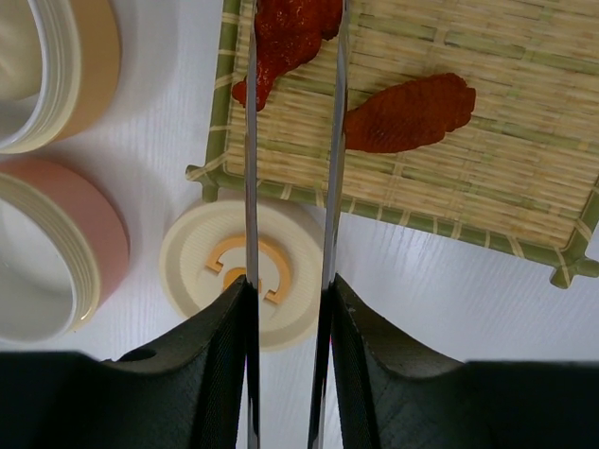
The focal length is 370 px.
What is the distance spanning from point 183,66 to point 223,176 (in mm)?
65

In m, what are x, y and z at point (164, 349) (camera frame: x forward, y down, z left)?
(0.074, 0.025, 0.027)

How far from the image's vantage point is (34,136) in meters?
0.181

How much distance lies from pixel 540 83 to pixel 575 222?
0.074 m

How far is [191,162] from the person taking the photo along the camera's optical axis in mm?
228

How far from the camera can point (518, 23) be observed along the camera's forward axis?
17.1 cm

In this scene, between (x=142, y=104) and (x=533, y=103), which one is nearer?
(x=533, y=103)

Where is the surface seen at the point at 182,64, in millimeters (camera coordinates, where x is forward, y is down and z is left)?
(204, -88, 65)

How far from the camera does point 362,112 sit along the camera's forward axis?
185 millimetres

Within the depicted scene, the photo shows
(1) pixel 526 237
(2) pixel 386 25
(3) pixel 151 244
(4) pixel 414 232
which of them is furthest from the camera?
(3) pixel 151 244

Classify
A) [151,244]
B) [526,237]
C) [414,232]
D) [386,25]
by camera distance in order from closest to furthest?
1. [386,25]
2. [526,237]
3. [414,232]
4. [151,244]

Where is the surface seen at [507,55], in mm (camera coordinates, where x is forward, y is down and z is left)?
(177, -81, -100)

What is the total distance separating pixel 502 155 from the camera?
194mm

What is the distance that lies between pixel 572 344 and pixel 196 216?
0.258 metres

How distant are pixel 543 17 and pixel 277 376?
280mm

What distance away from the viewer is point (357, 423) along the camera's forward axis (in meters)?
0.062

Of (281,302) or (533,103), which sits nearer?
(533,103)

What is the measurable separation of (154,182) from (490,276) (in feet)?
0.724

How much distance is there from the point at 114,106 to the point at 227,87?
0.254 ft

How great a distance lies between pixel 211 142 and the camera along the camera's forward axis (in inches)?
7.84

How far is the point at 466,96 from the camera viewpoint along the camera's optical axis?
0.176 meters

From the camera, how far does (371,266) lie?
0.239 metres

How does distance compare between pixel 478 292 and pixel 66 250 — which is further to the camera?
pixel 478 292
